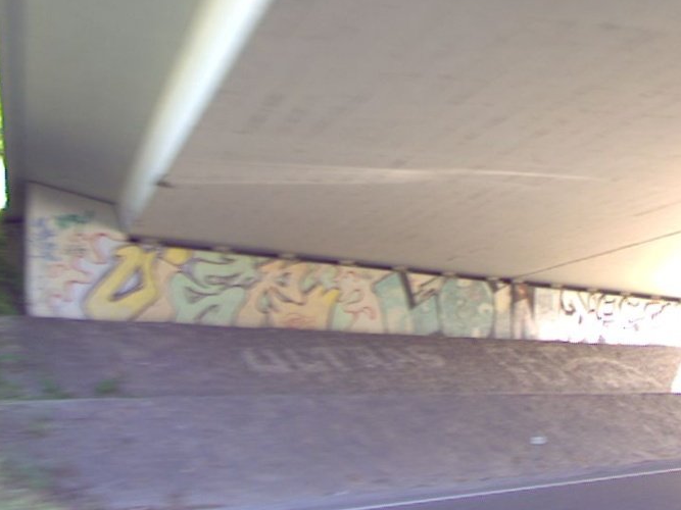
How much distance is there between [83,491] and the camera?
42.7ft

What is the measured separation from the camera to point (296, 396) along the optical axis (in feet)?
60.2

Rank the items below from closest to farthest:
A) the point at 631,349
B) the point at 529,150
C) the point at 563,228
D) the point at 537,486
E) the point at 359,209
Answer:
the point at 537,486, the point at 529,150, the point at 359,209, the point at 563,228, the point at 631,349

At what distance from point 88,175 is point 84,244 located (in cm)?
187

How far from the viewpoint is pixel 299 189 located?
2020 centimetres

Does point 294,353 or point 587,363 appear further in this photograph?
point 587,363

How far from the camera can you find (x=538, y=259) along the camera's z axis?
31067 millimetres

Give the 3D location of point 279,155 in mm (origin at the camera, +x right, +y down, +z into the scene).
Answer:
(-1052, -1602, 17449)

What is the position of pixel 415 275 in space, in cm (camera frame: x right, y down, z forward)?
(219, 62, 3039)

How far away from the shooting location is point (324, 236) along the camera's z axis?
2566 centimetres

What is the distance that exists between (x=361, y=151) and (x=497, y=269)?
1680cm

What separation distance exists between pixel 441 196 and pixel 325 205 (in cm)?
247

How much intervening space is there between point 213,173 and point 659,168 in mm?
8238

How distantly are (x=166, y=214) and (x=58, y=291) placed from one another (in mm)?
2951

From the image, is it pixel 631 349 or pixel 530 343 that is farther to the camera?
pixel 631 349

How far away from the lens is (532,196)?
21.5m

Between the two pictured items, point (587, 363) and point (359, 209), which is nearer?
point (359, 209)

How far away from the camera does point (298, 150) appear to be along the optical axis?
17.1 m

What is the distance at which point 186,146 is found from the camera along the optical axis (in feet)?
54.5

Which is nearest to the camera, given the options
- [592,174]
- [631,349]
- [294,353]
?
[592,174]

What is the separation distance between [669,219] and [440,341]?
7.01m

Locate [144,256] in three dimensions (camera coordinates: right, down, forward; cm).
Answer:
(-468, 4, 2405)

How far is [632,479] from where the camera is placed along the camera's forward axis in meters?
13.5
